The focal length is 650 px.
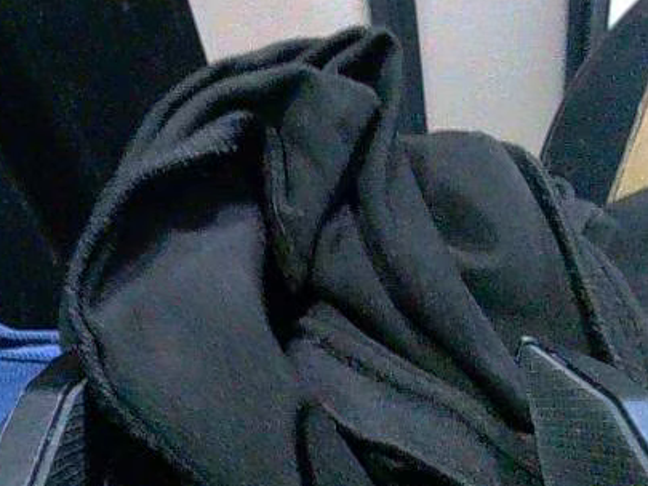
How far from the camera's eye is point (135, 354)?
8.5 centimetres

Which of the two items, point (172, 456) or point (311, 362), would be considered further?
point (311, 362)

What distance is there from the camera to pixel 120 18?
0.327m

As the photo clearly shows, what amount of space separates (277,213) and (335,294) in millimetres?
18

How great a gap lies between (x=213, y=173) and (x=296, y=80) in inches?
1.06

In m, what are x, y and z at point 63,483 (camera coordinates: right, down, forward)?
(-0.031, 0.029, 0.074)

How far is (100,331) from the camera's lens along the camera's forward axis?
0.085 m

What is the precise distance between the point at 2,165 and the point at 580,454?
1.003 ft

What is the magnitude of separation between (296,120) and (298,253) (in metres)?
0.025

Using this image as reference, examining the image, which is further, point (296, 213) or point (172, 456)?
point (296, 213)

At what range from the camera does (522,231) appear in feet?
0.424

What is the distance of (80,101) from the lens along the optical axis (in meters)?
0.330

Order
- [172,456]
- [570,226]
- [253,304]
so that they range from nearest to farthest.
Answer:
[172,456] → [253,304] → [570,226]

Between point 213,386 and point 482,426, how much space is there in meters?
0.048

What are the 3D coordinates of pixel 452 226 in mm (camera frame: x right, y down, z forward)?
(25, -3, 134)

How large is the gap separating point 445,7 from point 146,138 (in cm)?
71.2

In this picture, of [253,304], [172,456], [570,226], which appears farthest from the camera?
[570,226]

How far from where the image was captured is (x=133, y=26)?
0.332 metres

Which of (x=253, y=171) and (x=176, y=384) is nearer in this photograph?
(x=176, y=384)

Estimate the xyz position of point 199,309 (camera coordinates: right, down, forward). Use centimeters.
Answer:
(-1.9, 1.0, 9.5)

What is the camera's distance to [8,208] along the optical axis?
0.325m

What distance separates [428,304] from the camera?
115 millimetres

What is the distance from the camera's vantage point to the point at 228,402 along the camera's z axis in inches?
3.44
